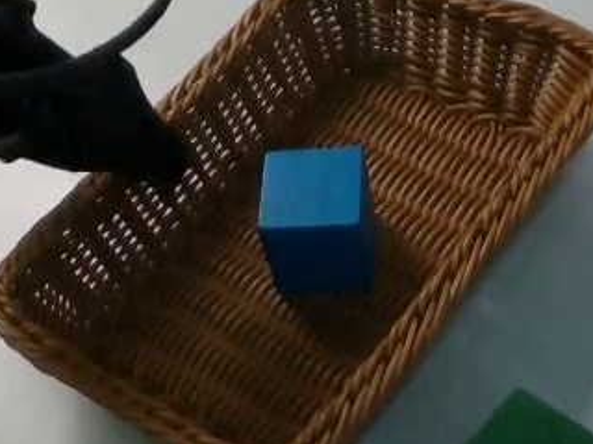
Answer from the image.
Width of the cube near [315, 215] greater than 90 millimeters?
No.
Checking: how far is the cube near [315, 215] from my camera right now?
53.0 centimeters.
